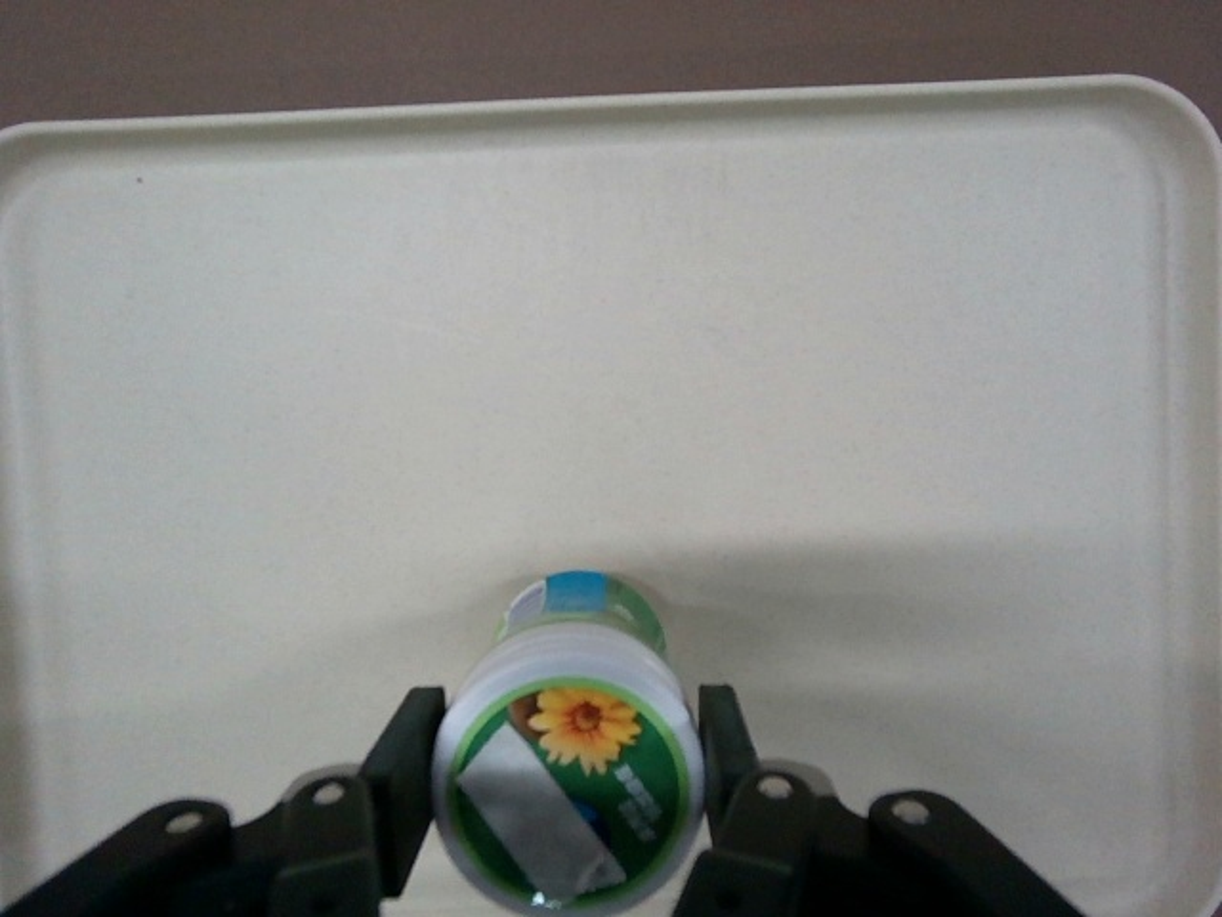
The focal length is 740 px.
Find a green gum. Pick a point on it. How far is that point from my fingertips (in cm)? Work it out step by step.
Where the fingertips would meet: at (573, 712), depth ≈ 15.5 cm
Green gum: at (569, 780), depth ≈ 14.0 cm
Ahead = object depth − fingertip depth = 14.0 − 15.5 = -1.5 cm
Right of the fingertips ≈ 0.0 cm
Down from the fingertips ≈ 0.8 cm
Distance = √(ahead² + right² + down²) = √((-1.5)² + 0.0² + 0.8²) = 1.7 cm
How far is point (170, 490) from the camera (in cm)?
23.0
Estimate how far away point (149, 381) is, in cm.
22.9
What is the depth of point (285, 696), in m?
0.23
